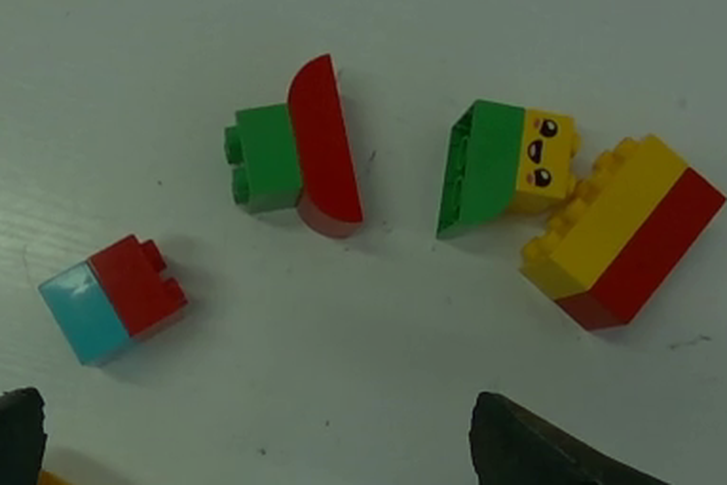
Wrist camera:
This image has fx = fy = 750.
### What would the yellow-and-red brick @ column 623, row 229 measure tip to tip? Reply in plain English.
Tip to tip, the yellow-and-red brick @ column 623, row 229 measures about 70 mm.

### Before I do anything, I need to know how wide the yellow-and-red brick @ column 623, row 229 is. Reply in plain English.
Edge to edge, the yellow-and-red brick @ column 623, row 229 spans 44 mm.

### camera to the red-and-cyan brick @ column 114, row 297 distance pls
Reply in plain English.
The distance between the lens and the red-and-cyan brick @ column 114, row 297 is 258 mm.

